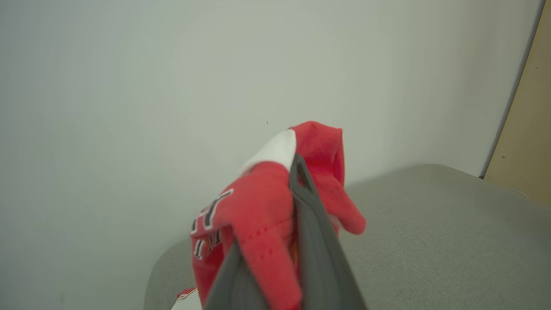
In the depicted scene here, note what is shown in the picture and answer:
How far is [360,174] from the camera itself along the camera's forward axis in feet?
2.06

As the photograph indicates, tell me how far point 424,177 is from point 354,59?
388 mm

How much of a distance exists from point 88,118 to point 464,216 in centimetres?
76.5

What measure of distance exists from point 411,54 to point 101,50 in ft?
2.21

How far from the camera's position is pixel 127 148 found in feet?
1.26

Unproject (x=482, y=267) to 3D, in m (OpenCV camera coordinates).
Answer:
(0.367, 0.201, 0.355)

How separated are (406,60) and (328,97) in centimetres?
24.9

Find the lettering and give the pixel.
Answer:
[208,224]

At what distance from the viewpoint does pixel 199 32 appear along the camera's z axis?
0.36m

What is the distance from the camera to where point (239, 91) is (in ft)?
1.38

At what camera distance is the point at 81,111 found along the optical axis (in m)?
0.34

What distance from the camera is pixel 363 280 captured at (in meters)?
0.34

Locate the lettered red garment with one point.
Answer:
[258,215]

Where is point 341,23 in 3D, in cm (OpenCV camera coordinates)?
(14.2, -27.6, 44.6)

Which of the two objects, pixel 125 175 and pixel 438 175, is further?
pixel 438 175

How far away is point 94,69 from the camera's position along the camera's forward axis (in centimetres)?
32.4

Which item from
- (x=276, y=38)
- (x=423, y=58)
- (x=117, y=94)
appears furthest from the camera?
(x=423, y=58)

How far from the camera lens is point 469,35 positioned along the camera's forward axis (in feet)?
1.94

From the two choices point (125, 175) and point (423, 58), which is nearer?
point (125, 175)
